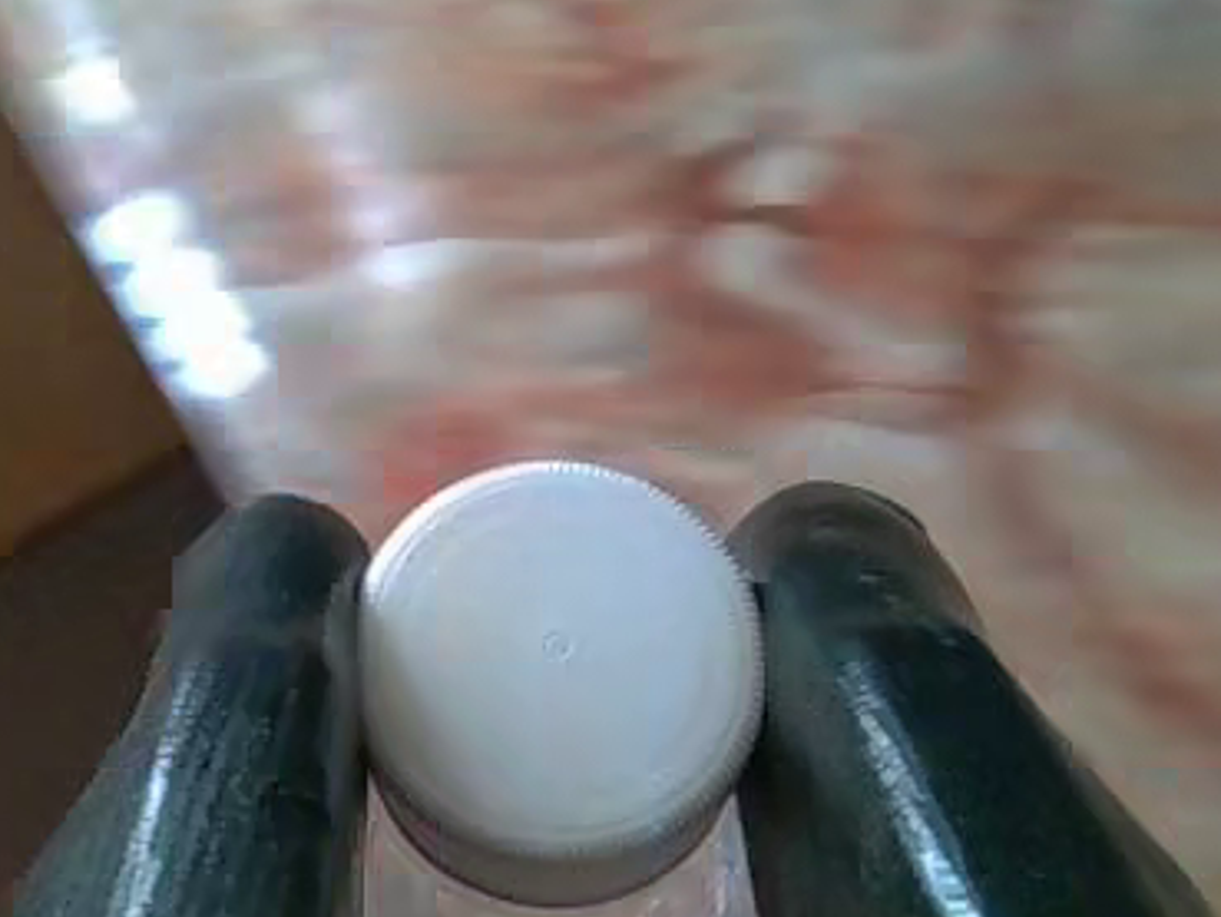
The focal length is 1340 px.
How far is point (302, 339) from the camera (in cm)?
36.4
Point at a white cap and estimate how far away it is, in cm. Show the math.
Pixel: (557, 643)
Opposite edges: (560, 465), (560, 902)
Span in pixels = 902 − 465 = 437 px
Physical span ≈ 3.0 cm
Depth = focal length × physical span ÷ span in pixels = 1340 × 3.0 ÷ 437 = 9.2 cm
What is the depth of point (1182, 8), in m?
0.37
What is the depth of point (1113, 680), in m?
0.26
